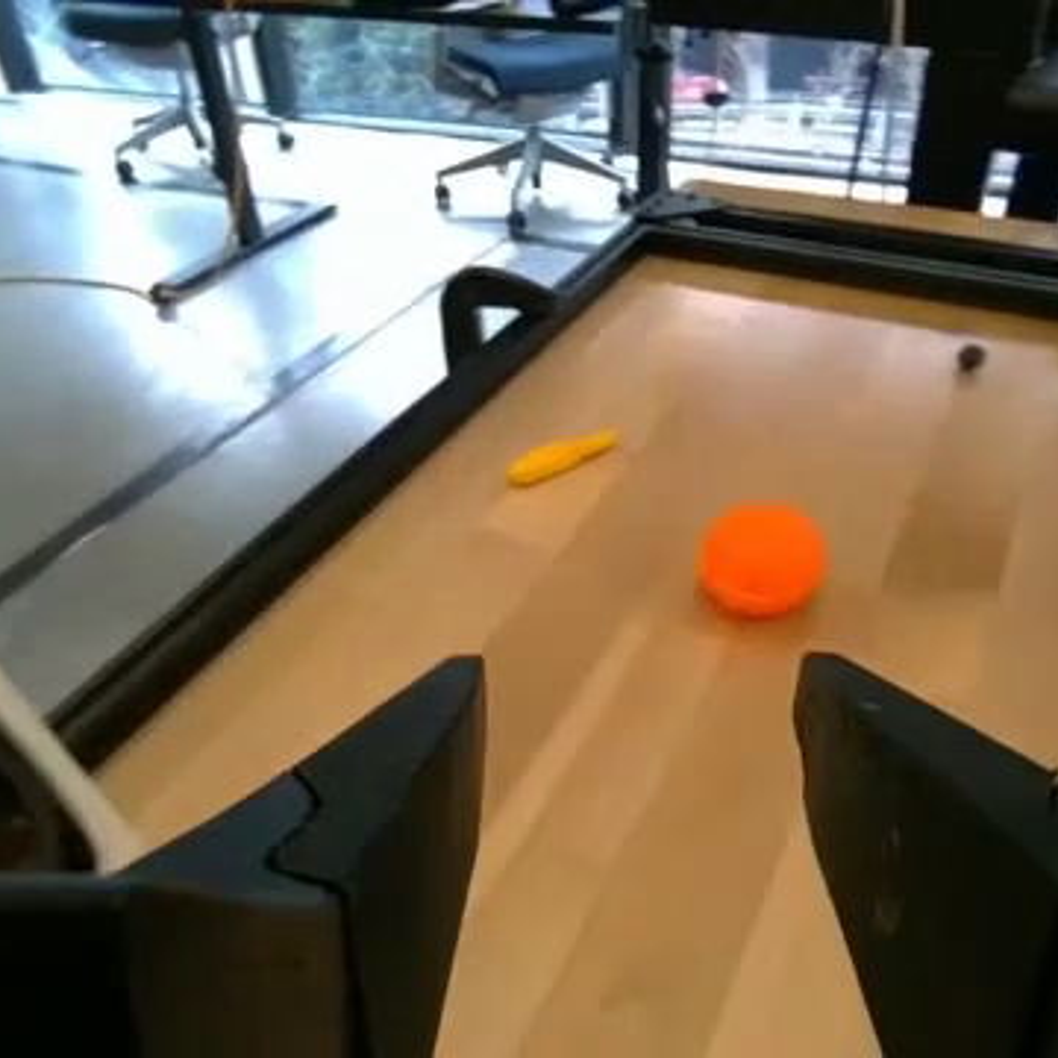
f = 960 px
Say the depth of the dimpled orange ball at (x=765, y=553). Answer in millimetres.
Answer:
~397 mm.
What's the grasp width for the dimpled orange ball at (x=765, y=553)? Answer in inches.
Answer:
~2.0 in.
